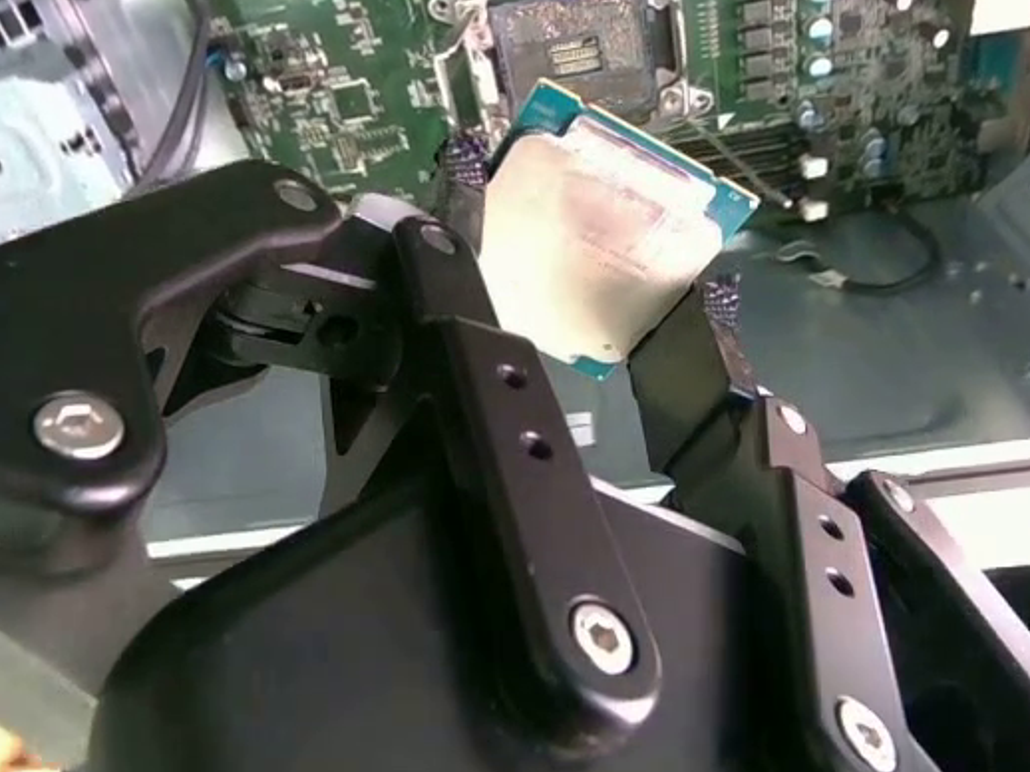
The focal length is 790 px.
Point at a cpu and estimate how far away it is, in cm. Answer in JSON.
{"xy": [609, 243], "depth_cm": 14.2}
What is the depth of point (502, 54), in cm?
30.6
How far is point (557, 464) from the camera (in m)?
0.078
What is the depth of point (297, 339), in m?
0.103
